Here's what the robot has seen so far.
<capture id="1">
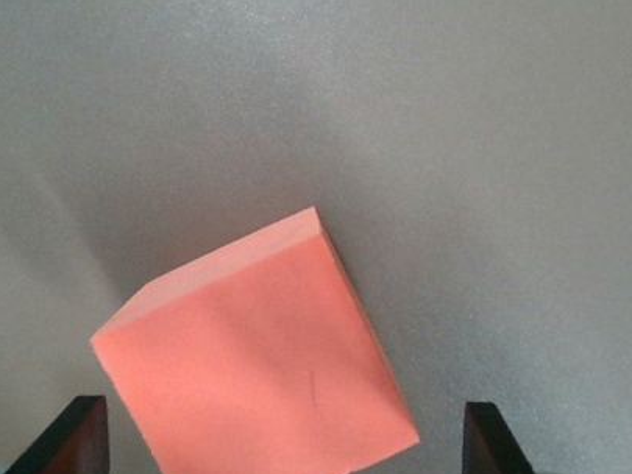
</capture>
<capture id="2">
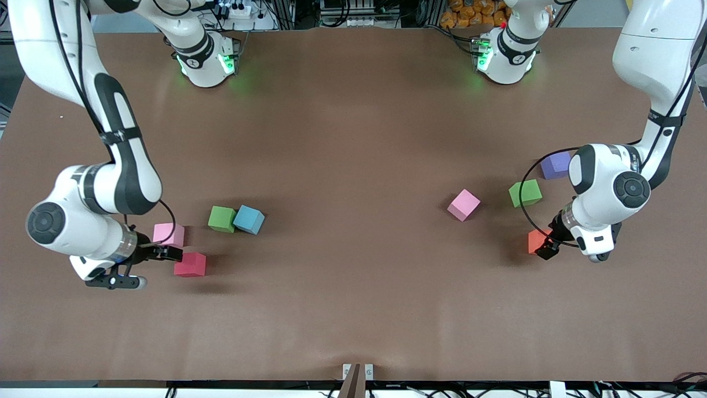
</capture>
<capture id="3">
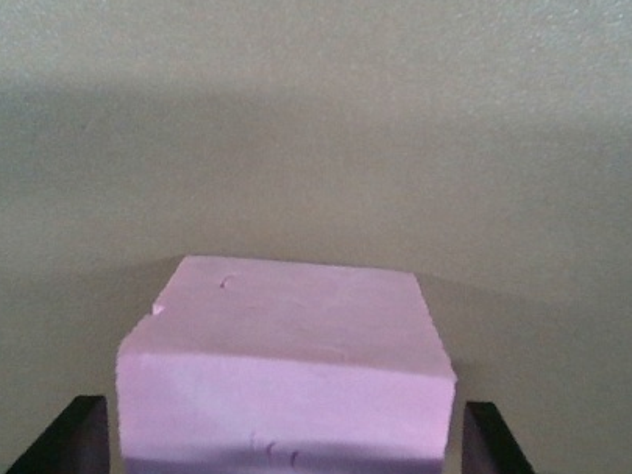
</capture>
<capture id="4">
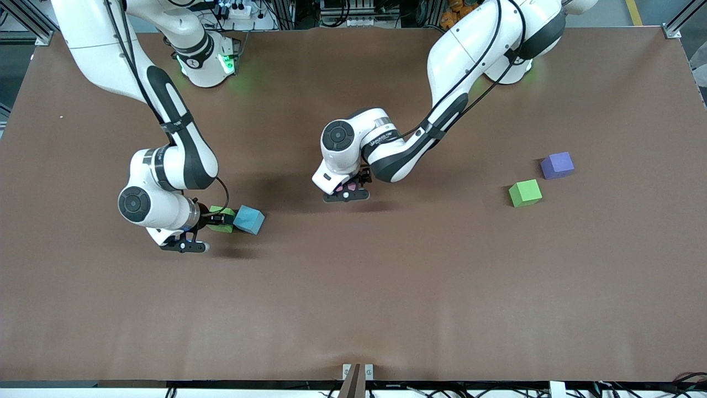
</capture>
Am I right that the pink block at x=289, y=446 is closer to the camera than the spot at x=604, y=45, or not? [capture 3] Yes
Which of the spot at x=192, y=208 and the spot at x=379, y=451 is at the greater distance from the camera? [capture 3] The spot at x=192, y=208
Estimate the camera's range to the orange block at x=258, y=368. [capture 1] 14.4 centimetres
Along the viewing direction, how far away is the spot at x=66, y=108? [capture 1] 19.4 centimetres
